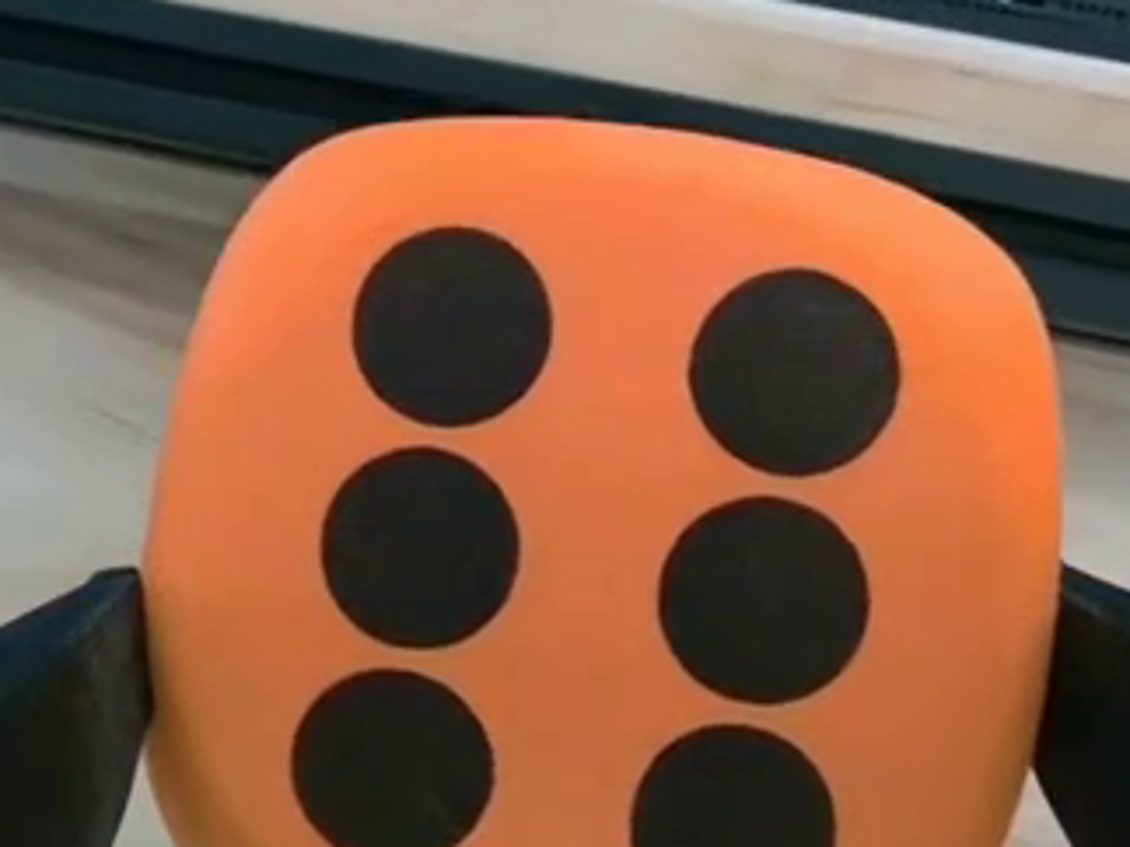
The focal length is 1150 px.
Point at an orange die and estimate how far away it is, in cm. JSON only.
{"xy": [599, 551], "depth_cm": 9.5}
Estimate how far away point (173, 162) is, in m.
0.18
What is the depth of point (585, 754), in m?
0.09
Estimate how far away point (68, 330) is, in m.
0.18
